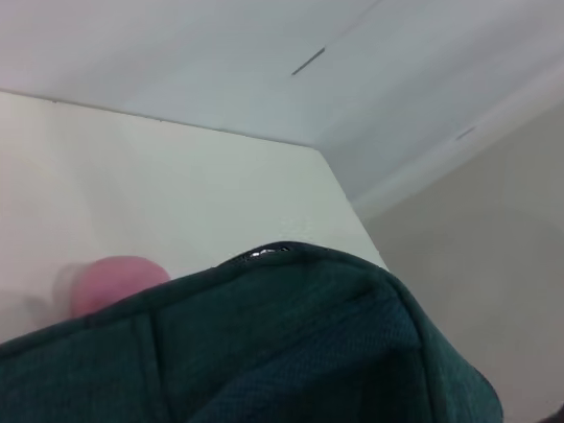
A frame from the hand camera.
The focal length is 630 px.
Can you tell how far the spot at (501, 218) is from the camera in cm? Answer: 140.2
how far between the spot at (501, 218) and the spot at (40, 57)
[cm] Answer: 116.7
Any idea how far the spot at (392, 134) is from the spot at (508, 299) in cm? Answer: 59.9
the spot at (392, 134) or the spot at (508, 299) nearer to camera Answer: spot at (392, 134)
If I'm looking through this camera, how far away is the spot at (40, 57) in cm? Answer: 43.6
How much further from the camera does the spot at (337, 28) appear to be than the spot at (10, 132) in cm? Answer: 15.4
